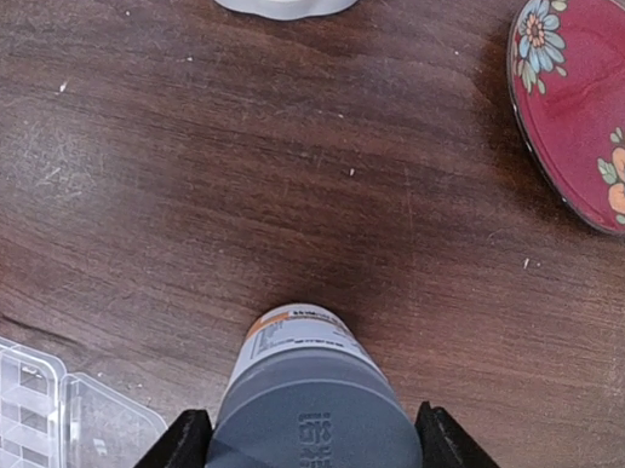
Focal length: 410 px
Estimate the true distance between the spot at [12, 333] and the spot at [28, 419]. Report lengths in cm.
4.9cm
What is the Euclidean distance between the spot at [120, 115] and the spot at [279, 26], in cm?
9.3cm
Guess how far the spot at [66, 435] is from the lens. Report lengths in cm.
17.7cm
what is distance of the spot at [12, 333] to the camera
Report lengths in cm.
17.7cm
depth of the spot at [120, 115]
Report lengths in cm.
18.4cm
